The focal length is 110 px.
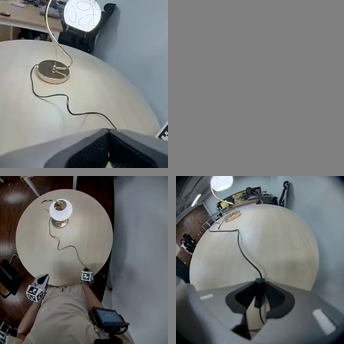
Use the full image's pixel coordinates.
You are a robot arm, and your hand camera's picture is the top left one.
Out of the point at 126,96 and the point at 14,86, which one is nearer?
the point at 14,86

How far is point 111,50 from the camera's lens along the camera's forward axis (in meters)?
1.494

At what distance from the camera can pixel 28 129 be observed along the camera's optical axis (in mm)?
323

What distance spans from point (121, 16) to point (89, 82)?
1.220 m

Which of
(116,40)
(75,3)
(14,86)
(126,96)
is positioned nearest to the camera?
(75,3)

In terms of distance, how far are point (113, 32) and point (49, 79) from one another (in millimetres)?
1312

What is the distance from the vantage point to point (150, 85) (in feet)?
3.005

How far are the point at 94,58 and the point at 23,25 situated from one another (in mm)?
718

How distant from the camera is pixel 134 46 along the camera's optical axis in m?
1.116

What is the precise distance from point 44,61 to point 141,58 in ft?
2.962

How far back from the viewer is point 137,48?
1.074m

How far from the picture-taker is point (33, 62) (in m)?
0.560

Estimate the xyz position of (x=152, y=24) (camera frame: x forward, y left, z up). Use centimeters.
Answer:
(89.1, -63.6, 56.6)

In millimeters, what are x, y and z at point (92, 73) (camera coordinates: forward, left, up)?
(661, -50, 59)

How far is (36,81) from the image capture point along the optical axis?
1.562 feet

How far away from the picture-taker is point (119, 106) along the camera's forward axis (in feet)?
1.706
